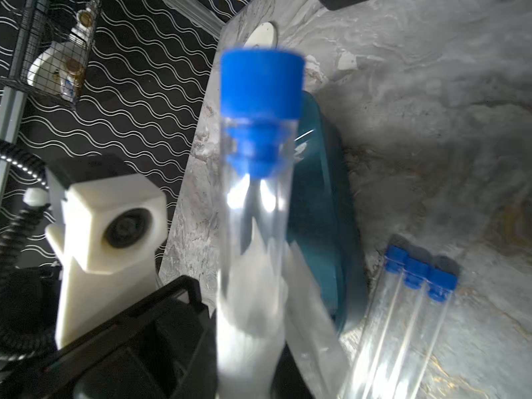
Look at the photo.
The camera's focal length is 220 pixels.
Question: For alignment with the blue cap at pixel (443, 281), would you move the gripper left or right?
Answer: Right, I think.

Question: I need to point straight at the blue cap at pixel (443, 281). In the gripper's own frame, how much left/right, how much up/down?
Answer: Move 13.9cm right and 3.4cm down.

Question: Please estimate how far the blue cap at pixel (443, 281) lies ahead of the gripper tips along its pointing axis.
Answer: Looks like 5.5cm.

